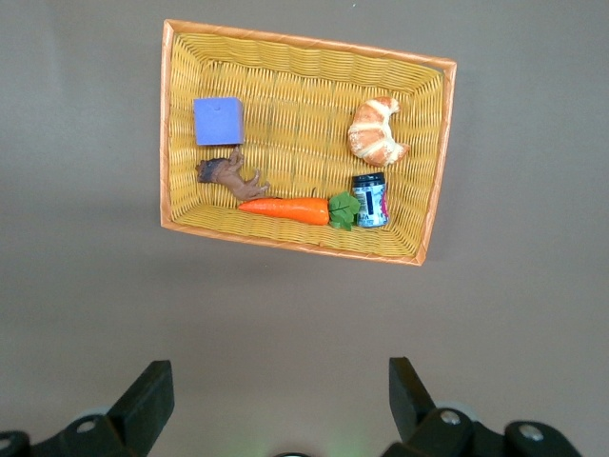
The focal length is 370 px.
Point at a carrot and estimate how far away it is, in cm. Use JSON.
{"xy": [309, 209], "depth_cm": 54.9}
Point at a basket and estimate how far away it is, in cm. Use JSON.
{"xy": [301, 88], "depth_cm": 54.8}
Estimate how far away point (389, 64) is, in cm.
49.1
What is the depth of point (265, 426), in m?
0.649
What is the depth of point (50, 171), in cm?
58.3
